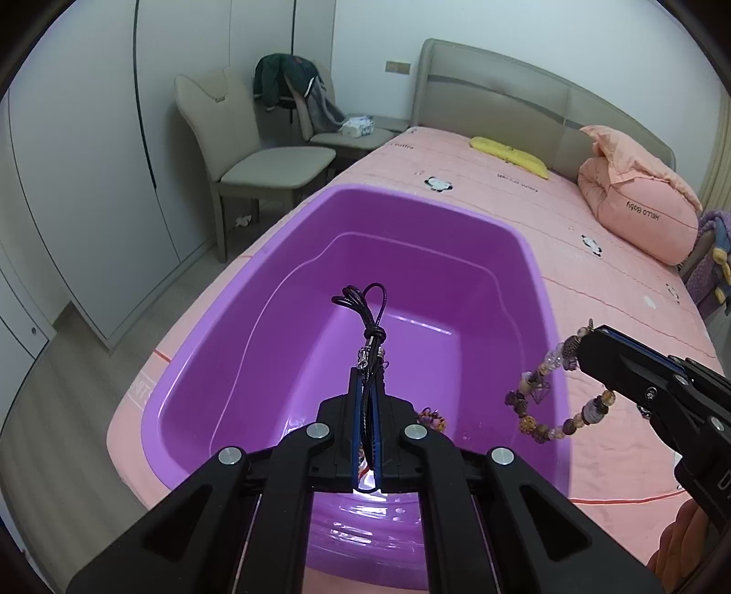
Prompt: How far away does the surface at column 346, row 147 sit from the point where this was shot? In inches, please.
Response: 46.3 inches

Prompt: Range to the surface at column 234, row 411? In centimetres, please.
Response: 19.9 centimetres

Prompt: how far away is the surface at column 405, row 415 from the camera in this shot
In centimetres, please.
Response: 8.9 centimetres

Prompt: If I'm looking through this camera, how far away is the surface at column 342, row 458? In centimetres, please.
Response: 7.1 centimetres

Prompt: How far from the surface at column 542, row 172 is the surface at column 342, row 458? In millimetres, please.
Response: 1668 millimetres

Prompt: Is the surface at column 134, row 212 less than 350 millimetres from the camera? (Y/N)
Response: N

